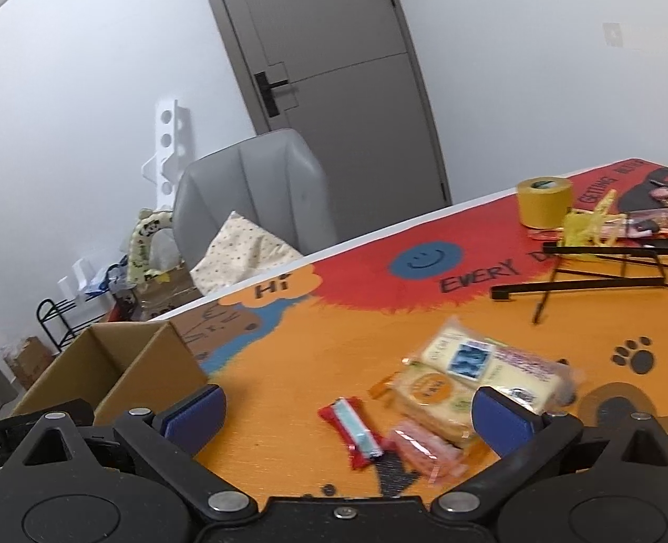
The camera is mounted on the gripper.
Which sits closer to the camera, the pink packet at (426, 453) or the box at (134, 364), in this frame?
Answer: The pink packet.
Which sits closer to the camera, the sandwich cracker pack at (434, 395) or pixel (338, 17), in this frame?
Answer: The sandwich cracker pack at (434, 395).
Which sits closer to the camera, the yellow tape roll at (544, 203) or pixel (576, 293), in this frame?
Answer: Pixel (576, 293).
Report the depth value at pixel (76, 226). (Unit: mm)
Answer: Approx. 1893 millimeters.
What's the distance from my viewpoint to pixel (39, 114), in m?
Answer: Approx. 1.591 meters.
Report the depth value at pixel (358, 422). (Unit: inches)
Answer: Approx. 11.2 inches.
